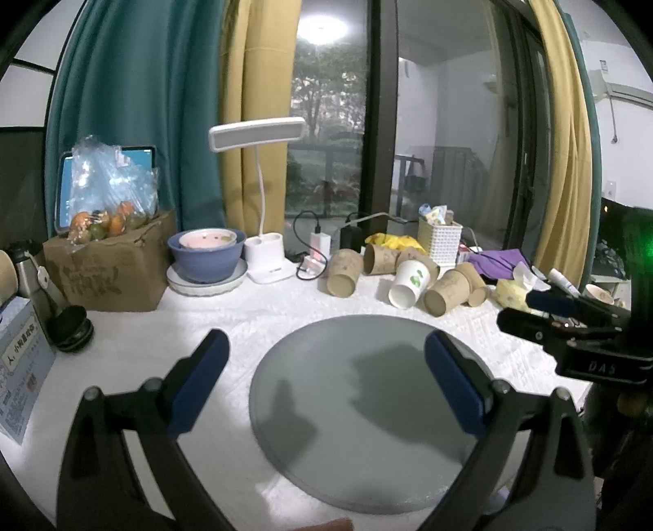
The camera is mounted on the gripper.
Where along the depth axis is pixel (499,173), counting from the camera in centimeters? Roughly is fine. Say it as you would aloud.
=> ninety-one centimetres
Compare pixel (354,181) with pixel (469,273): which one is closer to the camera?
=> pixel (469,273)
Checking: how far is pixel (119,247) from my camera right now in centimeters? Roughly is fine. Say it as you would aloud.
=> twenty-nine centimetres
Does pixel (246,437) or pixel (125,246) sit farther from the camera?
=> pixel (125,246)
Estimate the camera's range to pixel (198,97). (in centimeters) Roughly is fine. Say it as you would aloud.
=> thirty-six centimetres
